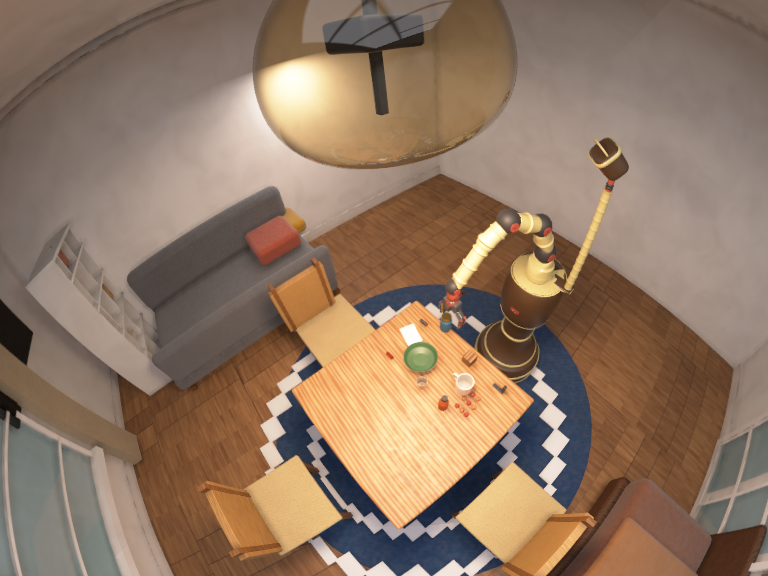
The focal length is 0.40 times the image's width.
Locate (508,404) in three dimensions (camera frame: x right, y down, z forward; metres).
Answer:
(0.645, 0.604, 1.407)

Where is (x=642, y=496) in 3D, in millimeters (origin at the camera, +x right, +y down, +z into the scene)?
(1561, 1259, 1040)

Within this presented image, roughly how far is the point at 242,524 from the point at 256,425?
3.746ft

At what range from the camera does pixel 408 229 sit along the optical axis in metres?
3.576

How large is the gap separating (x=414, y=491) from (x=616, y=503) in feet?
4.679

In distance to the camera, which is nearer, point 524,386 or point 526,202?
point 524,386

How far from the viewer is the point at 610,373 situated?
81.99 inches

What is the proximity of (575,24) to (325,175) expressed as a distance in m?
3.119

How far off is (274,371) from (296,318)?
700 millimetres

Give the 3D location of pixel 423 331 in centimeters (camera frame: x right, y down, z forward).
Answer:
(23.2, 25.6, 176.7)

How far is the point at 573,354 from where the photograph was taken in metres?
2.272

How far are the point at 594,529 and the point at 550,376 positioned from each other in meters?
1.301

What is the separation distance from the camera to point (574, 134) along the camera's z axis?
2403 millimetres

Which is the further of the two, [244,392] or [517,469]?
[244,392]

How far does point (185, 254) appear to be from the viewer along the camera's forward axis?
2464mm

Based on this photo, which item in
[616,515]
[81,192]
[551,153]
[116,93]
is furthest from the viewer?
[551,153]

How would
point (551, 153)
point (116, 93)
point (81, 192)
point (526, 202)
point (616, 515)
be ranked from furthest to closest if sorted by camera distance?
point (526, 202) → point (551, 153) → point (81, 192) → point (116, 93) → point (616, 515)

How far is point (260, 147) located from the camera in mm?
2574

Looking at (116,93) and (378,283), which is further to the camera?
(378,283)

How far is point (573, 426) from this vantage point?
1867 mm

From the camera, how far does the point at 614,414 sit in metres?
1.844

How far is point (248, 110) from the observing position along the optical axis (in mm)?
2270

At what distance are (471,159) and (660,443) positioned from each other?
394.9 centimetres
